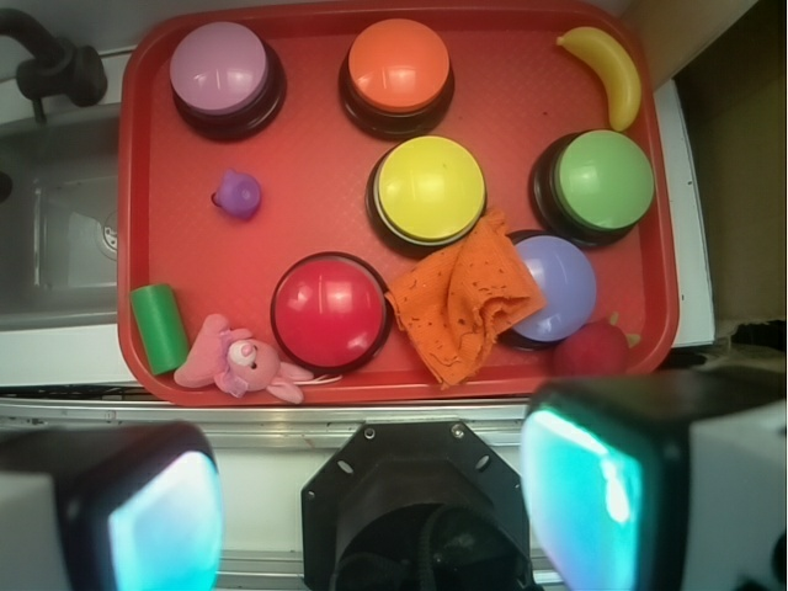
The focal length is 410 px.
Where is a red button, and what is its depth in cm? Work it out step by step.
Pixel: (329, 309)
Endpoints: (329, 254), (329, 372)
Apparent size = 372 - 254 = 118 px
Physical size ≈ 8.0 cm
Distance from the camera = focal length · physical size / apparent size = 410 · 8.0 / 118 = 27.8 cm
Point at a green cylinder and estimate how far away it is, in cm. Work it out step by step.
Pixel: (158, 328)
Endpoints: (148, 286), (173, 371)
Apparent size = √((173 - 148)² + (371 - 286)²) = 89 px
Physical size ≈ 6.1 cm
Distance from the camera = focal length · physical size / apparent size = 410 · 6.1 / 89 = 28.1 cm
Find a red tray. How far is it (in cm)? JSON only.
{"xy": [308, 134], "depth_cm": 30.6}
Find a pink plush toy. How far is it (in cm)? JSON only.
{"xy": [234, 365], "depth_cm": 26.6}
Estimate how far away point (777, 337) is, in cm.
27.7
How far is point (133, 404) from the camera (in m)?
0.289
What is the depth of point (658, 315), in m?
0.294
